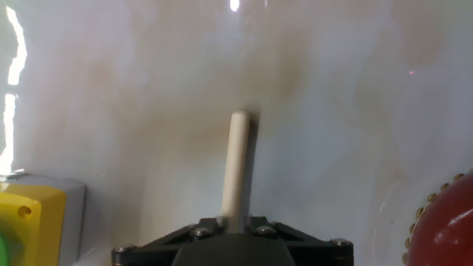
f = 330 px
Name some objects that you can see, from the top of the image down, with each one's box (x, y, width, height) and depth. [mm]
red round cushioned stool: [404, 173, 69, 93]; 234 mm
yellow push button box: [0, 175, 85, 91]; 218 mm

